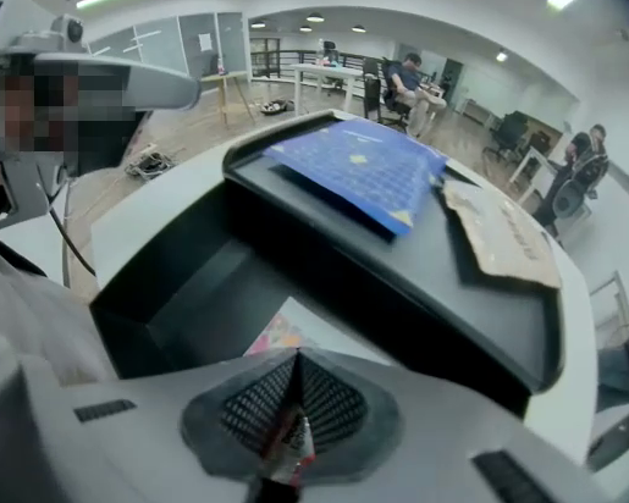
> Please report the distance between the lens and the blue drip-coffee packet at pixel (360, 172). (Unit: cm)
10.2 cm.
> Guess how far the pale pink-printed packet at pixel (285, 327) is from the lens. (Unit: cm)
11.4 cm.
> From the camera's point of view, is the point at (424, 296) or the point at (189, 145) farther away?
The point at (189, 145).
> Find out if the point at (456, 321) is farther than 3 cm from the camera
Yes or no?
Yes.
> Tell me the distance from the viewpoint to the point at (298, 297). (Unit: cm)
12.5 cm.
> What's the distance between the point at (456, 321) and the blue drip-coffee packet at pixel (360, 172) in cm?
9.1 cm.
> From where this photo was taken, how far away is the point at (208, 271) in cm?
13.4 cm.
